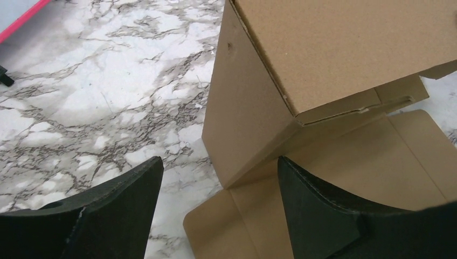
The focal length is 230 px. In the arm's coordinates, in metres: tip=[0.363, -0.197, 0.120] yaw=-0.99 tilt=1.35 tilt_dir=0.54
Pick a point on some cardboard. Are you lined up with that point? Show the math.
Cardboard: pixel (310, 83)
Going straight down, the gripper lands at: (204, 196)
Error right in the image ≈ 0.021 m
Error up in the image ≈ 0.002 m
Image right, in the arm's axes = (cos(yaw), sin(yaw)) = (cos(-0.99), sin(-0.99)) = (0.549, -0.836)
Image up, in the arm's axes = (-sin(yaw), cos(yaw)) = (0.836, 0.549)
Move = error right × image right + error up × image up = 0.021 × (0.549, -0.836) + 0.002 × (0.836, 0.549) = (0.013, -0.016) m
Target = tip + move = (0.363, -0.197) + (0.013, -0.016) = (0.376, -0.213) m
Length of the move = √(0.013² + (-0.016)²) = 0.021 m
Lined up (within 0.02 m)? 0.021 ≥ 0.02, so no
